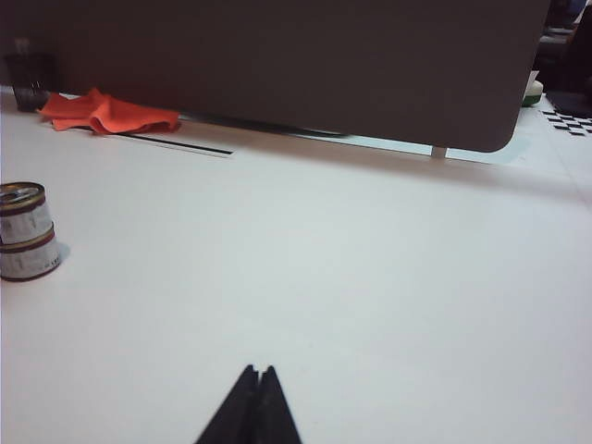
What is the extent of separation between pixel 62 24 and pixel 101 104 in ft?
0.67

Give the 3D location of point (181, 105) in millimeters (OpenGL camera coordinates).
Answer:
(-231, 222, -816)

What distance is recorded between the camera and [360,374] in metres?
0.30

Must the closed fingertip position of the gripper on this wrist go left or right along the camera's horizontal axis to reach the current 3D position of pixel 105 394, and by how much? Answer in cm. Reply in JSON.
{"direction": "left", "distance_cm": 11.8}

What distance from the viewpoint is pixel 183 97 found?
2.638 feet

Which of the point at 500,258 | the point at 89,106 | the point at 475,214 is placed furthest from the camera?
the point at 89,106

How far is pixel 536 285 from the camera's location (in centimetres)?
40.1

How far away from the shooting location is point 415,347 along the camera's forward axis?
0.33 m

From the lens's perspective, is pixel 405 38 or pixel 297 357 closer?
pixel 297 357

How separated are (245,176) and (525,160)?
1.553 ft

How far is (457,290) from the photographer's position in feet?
1.27

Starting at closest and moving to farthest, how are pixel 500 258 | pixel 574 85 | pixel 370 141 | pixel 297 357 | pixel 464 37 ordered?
pixel 297 357 → pixel 500 258 → pixel 464 37 → pixel 370 141 → pixel 574 85

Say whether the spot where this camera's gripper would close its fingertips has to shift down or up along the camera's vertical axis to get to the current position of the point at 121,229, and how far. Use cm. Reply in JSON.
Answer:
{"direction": "up", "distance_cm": 2.7}

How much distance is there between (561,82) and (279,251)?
2829 mm

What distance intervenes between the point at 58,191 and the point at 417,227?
1.467ft

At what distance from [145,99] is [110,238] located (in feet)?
1.58

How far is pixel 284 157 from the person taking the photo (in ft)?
2.23

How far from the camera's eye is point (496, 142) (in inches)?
25.91

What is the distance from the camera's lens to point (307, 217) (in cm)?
50.2

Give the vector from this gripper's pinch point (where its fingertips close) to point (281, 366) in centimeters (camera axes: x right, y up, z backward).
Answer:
(-0.5, -6.7, -20.6)

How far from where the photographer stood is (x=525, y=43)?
0.58m

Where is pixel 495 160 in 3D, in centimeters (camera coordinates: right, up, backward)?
(32.5, 10.1, -70.7)

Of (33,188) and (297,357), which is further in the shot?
(33,188)

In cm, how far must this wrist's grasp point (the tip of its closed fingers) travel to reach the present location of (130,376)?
23.1

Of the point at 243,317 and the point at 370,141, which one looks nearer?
the point at 243,317

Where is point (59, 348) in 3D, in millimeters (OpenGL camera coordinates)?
(-176, -93, -309)

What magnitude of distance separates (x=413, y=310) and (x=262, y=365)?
0.14 meters
